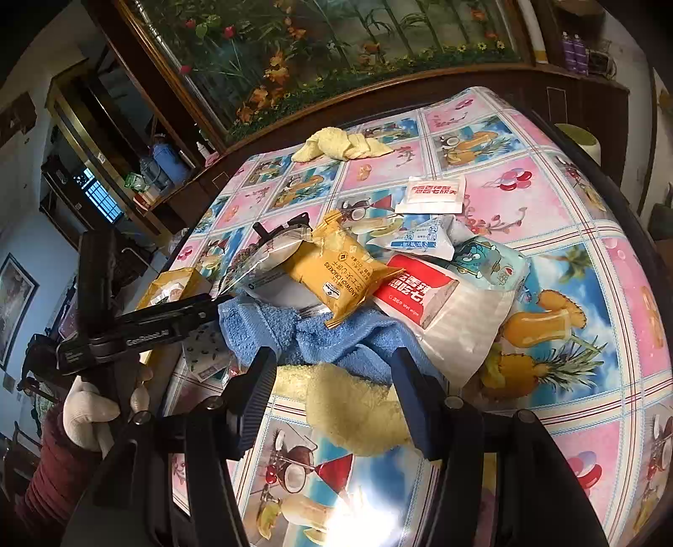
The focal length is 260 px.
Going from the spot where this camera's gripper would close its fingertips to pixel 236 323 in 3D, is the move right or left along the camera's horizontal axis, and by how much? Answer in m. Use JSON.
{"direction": "left", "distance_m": 0.076}

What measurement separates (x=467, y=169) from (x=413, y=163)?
0.293ft

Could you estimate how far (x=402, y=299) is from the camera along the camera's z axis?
174 millimetres

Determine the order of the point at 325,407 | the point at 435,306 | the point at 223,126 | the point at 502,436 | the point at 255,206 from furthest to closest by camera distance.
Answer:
the point at 223,126, the point at 255,206, the point at 435,306, the point at 325,407, the point at 502,436

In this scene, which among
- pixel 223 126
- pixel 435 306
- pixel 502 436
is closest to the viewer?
pixel 502 436

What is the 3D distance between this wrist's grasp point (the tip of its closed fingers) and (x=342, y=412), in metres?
0.036

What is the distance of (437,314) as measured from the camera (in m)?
0.158

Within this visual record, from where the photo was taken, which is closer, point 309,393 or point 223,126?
point 309,393

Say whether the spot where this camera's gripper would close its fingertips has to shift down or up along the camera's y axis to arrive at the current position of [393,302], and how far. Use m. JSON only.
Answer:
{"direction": "up", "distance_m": 0.025}

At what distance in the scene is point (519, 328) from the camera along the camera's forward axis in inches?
5.98

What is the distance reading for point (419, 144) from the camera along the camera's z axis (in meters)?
0.369

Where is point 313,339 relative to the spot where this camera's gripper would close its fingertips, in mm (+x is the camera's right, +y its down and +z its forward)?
(-16, 4, 63)

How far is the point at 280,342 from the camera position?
7.30 inches

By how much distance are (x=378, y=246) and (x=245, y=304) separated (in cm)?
14.5

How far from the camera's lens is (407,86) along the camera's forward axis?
2.914 feet

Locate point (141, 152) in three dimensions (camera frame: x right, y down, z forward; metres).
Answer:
(-1.675, -1.166, 1.577)

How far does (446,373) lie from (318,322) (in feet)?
0.326

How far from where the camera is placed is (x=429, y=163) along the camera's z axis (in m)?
0.323

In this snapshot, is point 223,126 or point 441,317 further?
point 223,126

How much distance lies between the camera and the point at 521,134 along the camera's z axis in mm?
242

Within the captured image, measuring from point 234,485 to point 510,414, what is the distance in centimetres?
22.5

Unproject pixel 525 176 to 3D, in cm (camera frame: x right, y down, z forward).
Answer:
(21.5, -12.2, 21.2)

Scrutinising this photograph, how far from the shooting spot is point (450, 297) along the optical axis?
0.157 meters

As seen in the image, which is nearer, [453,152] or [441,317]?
[441,317]

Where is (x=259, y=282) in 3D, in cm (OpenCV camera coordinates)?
(-6.4, -0.3, 21.9)

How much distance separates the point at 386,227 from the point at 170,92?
6.176ft

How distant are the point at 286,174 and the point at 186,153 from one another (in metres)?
1.388
